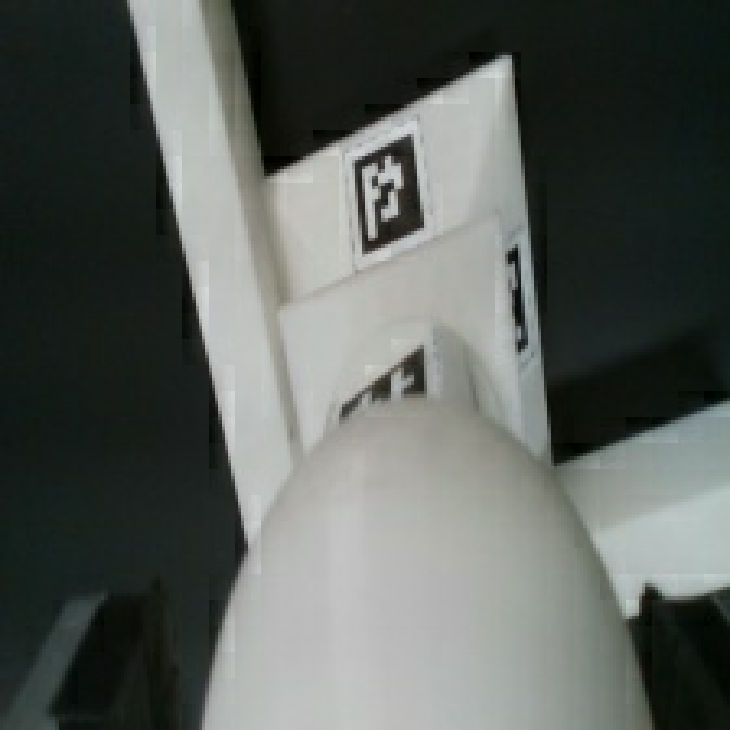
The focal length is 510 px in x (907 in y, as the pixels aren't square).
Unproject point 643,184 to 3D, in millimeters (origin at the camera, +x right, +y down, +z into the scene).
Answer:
(94, -34, 178)

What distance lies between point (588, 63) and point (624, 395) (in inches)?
2.73

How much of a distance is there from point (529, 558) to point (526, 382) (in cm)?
12.1

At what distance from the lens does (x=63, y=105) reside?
0.187m

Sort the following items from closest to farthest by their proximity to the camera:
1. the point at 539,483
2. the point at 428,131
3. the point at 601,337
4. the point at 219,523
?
the point at 539,483
the point at 428,131
the point at 601,337
the point at 219,523

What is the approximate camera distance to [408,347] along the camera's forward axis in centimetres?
11.6

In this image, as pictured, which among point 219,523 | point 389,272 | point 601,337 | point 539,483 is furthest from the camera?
point 219,523

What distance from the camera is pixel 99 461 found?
0.212 meters

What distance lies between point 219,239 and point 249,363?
0.024m

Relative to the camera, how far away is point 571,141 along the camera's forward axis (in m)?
0.177

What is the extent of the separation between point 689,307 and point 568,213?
0.048 metres

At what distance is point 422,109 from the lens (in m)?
0.169

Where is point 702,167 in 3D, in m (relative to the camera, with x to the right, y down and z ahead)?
(0.113, -0.037, 0.175)

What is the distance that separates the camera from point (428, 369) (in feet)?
0.355

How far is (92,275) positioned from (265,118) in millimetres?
77

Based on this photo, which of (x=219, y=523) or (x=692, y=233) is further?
(x=219, y=523)

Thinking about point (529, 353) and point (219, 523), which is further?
point (219, 523)

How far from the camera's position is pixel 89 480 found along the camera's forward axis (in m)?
0.213

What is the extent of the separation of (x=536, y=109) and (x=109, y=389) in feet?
0.564

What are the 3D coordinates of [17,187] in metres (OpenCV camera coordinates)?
(-0.132, -0.036, 0.194)

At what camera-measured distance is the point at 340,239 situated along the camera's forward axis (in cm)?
17.1

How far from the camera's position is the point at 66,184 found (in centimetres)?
19.2

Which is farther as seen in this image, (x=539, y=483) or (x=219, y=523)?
(x=219, y=523)
